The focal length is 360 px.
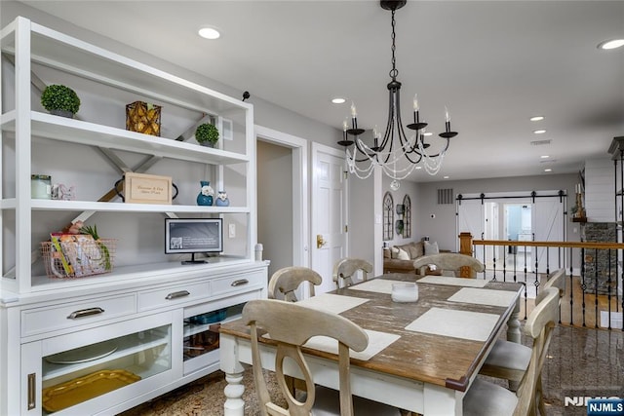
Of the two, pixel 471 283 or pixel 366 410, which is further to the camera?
pixel 471 283

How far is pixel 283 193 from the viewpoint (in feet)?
14.3

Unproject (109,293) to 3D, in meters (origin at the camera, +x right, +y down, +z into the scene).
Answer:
(-1.08, 0.46, 1.96)

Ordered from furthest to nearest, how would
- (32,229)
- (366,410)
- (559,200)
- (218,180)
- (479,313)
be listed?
(559,200), (218,180), (32,229), (479,313), (366,410)

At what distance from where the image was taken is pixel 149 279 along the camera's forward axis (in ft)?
7.14

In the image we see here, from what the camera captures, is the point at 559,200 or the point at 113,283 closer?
the point at 113,283

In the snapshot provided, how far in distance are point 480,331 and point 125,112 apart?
2.52 metres

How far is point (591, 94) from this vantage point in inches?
135

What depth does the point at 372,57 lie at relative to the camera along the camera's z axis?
2662 mm

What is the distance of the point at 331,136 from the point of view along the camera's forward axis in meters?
4.71

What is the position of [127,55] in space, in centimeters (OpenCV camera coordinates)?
(-129, -107, 255)

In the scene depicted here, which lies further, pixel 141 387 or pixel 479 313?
pixel 141 387

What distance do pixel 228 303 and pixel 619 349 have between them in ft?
11.6

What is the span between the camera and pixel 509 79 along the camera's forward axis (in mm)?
3072

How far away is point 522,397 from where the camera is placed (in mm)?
1299

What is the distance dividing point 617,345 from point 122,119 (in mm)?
4694

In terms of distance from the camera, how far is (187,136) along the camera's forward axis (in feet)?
9.71

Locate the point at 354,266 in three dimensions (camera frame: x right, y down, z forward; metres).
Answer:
(0.32, 0.44, 2.74)

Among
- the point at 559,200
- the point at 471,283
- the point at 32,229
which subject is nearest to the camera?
the point at 32,229

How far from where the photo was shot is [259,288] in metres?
2.96

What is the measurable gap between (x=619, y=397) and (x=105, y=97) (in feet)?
12.8

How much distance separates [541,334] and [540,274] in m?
9.37

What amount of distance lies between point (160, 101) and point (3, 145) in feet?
3.54
